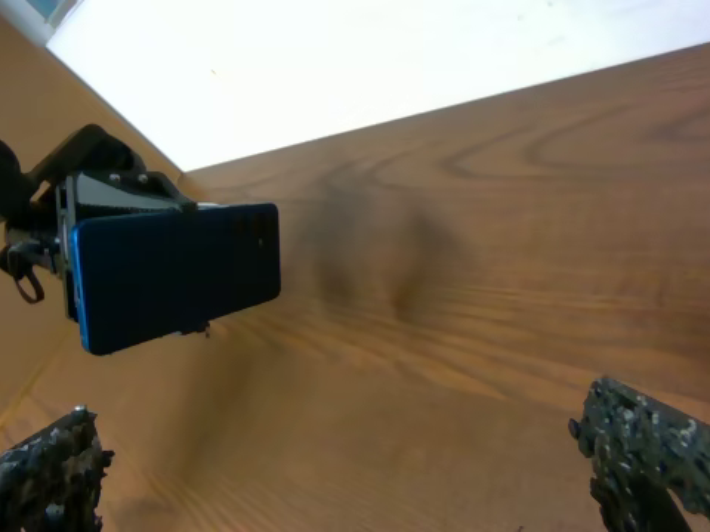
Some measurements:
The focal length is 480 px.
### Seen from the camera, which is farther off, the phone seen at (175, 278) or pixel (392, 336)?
pixel (392, 336)

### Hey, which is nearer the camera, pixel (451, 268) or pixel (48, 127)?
pixel (451, 268)

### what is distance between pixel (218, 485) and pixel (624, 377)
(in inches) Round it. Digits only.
14

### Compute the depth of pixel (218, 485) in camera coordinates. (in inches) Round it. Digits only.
17

